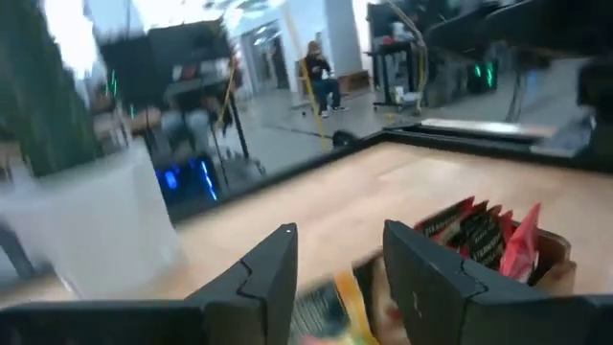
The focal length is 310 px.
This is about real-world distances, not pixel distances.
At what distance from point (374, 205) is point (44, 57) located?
1.284ft

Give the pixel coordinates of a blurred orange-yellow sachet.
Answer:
[337, 309]

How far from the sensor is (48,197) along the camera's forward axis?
269mm

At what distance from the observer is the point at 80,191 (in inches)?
11.10

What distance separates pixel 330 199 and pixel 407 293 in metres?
0.38

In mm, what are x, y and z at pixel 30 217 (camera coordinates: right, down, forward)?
(-250, 37, 275)

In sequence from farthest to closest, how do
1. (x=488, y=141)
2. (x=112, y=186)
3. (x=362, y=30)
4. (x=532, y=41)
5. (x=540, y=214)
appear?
1. (x=362, y=30)
2. (x=488, y=141)
3. (x=540, y=214)
4. (x=112, y=186)
5. (x=532, y=41)

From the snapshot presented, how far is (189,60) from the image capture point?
259.6 cm

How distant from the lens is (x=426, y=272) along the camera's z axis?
0.07 meters

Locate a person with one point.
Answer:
(321,77)

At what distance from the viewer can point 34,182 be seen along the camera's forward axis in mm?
272

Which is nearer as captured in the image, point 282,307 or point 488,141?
point 282,307

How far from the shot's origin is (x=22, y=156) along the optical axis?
0.951 feet

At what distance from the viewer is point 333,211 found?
16.75 inches

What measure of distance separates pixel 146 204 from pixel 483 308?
1.163 feet

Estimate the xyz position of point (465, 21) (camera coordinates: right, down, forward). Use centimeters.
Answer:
(14.2, -14.0, 27.9)

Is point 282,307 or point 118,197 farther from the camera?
point 118,197

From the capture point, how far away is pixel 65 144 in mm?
297

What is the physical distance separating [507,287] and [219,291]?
57 millimetres
